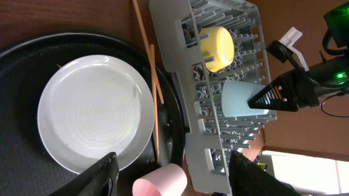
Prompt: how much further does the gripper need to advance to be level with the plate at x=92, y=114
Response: The plate at x=92, y=114 is 17.0 centimeters ahead.

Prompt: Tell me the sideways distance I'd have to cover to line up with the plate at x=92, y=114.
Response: 13.0 centimeters to the left.

